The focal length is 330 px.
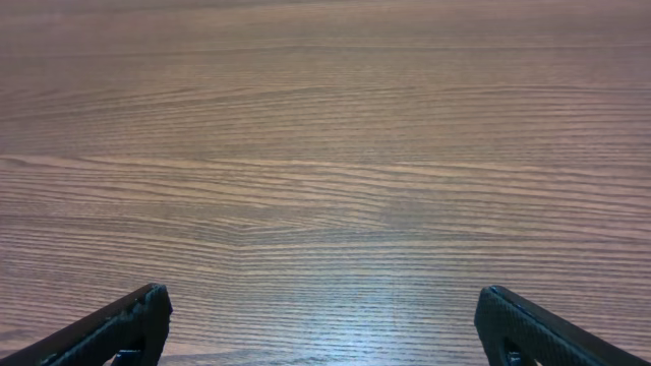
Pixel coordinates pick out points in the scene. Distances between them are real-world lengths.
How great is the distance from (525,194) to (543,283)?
76 mm

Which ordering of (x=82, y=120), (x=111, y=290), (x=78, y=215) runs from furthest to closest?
(x=82, y=120) → (x=78, y=215) → (x=111, y=290)

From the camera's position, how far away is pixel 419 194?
272 mm

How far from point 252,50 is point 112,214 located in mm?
287

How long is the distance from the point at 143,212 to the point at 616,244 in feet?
1.196

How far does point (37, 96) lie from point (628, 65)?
0.714m

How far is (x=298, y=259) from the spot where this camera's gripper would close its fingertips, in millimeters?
149

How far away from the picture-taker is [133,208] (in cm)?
28.4

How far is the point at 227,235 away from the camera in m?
0.260

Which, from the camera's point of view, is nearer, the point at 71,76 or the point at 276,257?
the point at 276,257

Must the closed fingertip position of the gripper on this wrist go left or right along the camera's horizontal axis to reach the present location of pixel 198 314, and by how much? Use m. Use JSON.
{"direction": "left", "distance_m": 0.083}

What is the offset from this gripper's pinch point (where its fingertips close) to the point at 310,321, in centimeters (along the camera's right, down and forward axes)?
(-0.7, 5.5, 11.7)

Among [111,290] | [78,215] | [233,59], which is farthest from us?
[233,59]

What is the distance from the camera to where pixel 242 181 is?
0.296m

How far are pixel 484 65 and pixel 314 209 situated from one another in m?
0.284

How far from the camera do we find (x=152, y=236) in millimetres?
264

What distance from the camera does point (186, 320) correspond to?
218mm

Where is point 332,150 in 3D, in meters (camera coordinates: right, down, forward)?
(0.009, -0.029, 0.313)

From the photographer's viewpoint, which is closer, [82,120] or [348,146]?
[348,146]

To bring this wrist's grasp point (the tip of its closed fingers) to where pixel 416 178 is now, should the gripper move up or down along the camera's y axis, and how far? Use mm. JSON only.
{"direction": "up", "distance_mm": 37}

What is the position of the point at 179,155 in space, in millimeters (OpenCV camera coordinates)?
(-141, -26, 326)

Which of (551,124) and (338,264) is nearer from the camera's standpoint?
(338,264)

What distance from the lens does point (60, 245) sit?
26.5 cm

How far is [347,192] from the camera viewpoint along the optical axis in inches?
10.99

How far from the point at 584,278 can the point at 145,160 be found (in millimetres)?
375

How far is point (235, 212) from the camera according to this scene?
274mm

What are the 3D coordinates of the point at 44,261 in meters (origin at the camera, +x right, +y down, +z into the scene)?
(-0.218, 0.063, 0.256)
